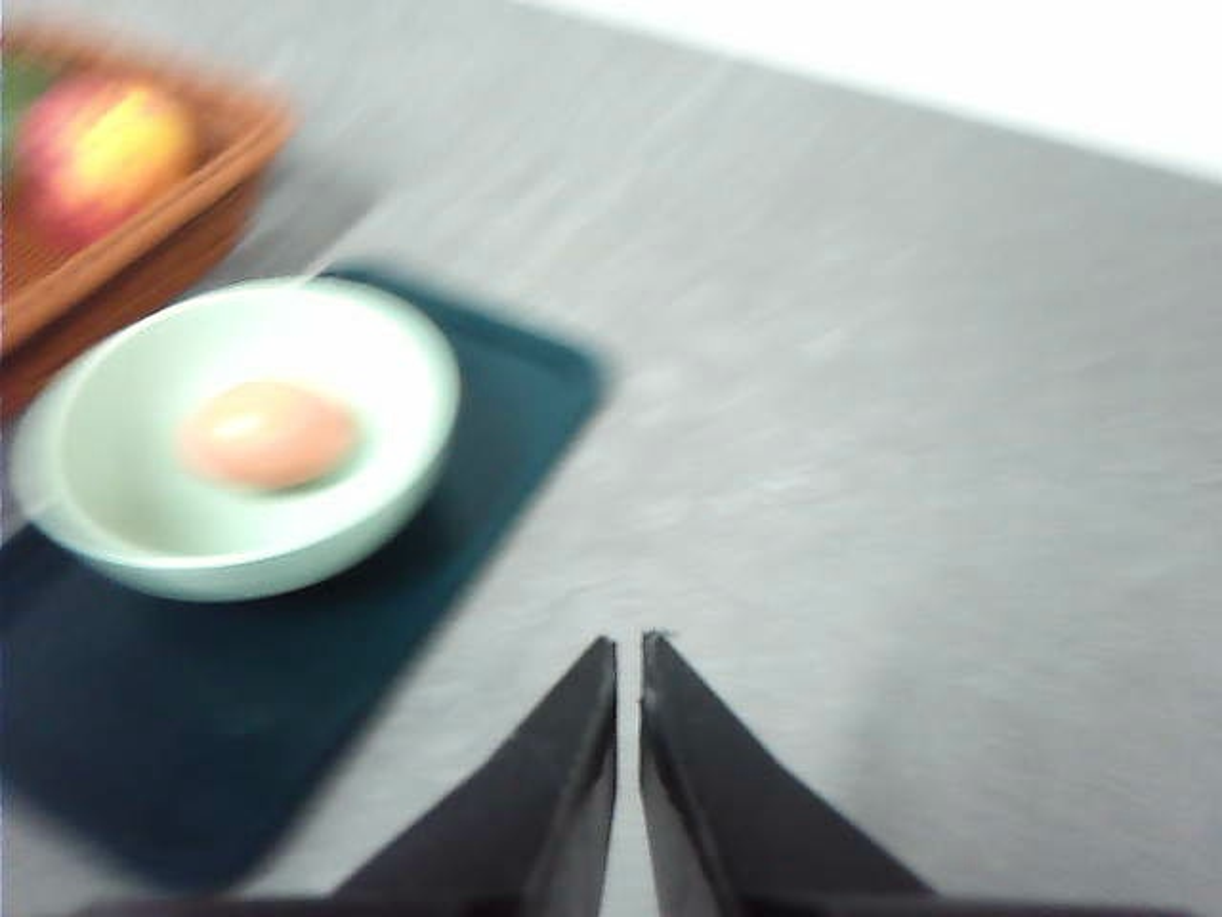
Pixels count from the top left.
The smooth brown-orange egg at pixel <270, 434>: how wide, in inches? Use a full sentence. The physical width of the smooth brown-orange egg at pixel <270, 434> comes out to 1.7 inches.
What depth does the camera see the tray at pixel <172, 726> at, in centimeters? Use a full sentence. In camera coordinates, the tray at pixel <172, 726> has a depth of 28.9 centimeters.
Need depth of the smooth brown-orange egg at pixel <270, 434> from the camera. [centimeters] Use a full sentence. The range from the camera to the smooth brown-orange egg at pixel <270, 434> is 32.6 centimeters.
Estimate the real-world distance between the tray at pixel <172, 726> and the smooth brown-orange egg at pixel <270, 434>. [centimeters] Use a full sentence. In the real scene, the tray at pixel <172, 726> and the smooth brown-orange egg at pixel <270, 434> are separated by 10.6 centimeters, point to point.
